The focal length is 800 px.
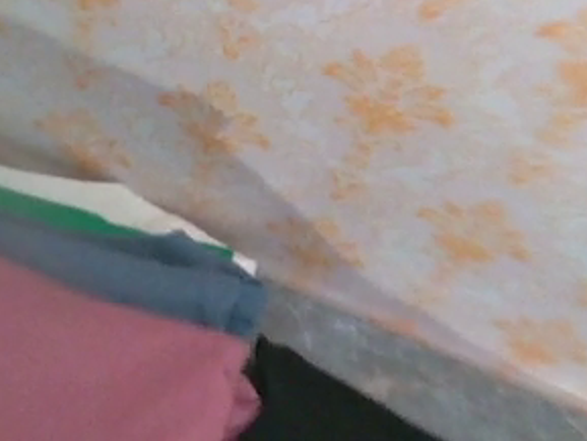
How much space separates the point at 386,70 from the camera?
1.131ft

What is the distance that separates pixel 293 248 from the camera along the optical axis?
1.527 ft

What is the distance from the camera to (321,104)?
372 millimetres

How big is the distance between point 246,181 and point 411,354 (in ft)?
0.47

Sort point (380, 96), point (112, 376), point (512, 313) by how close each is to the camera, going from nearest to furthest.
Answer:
point (112, 376) < point (380, 96) < point (512, 313)

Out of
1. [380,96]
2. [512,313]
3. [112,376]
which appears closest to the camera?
[112,376]

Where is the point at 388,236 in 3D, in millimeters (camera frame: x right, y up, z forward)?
(51, -9, 428)

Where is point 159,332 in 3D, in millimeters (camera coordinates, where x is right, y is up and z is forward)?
(-54, -46, 321)

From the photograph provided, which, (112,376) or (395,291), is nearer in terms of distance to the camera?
(112,376)

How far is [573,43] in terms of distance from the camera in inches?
11.98

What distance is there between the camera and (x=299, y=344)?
0.46 m

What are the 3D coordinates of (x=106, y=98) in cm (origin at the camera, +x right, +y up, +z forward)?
(-9.6, 6.2, 42.1)

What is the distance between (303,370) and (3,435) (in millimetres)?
188

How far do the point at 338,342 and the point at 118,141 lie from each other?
16.8 cm

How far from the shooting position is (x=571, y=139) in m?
0.34

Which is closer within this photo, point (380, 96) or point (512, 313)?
point (380, 96)

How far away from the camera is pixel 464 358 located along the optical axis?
1.562 feet

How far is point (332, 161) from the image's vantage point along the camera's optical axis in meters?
0.40

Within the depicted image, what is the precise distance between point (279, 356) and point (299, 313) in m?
0.04

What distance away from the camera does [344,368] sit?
45.6cm

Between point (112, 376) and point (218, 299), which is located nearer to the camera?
point (112, 376)

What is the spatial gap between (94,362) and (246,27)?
6.14 inches

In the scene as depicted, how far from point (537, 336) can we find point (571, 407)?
0.200 feet
